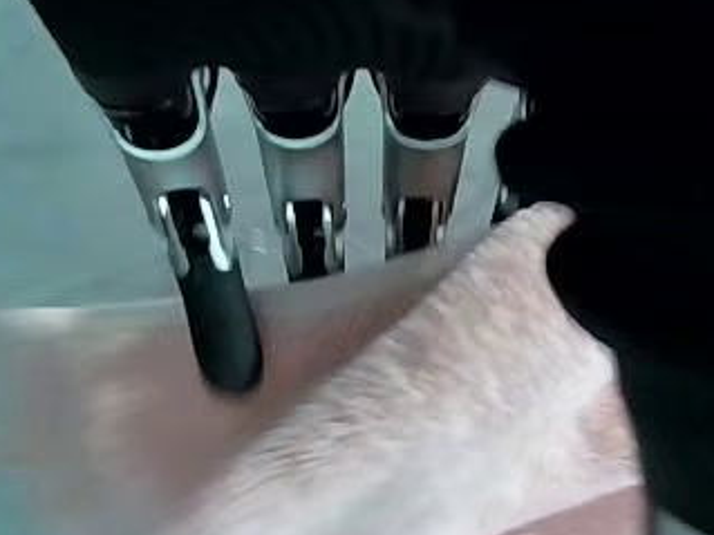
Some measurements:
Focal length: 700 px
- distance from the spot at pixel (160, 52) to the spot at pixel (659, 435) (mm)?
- 81 mm
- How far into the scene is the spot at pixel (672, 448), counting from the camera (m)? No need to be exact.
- 0.07 m
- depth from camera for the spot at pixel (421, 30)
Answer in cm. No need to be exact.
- 8 cm
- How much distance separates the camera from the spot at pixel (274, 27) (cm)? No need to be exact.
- 9 cm
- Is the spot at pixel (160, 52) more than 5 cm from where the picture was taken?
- yes
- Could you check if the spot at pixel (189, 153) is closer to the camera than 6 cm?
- no
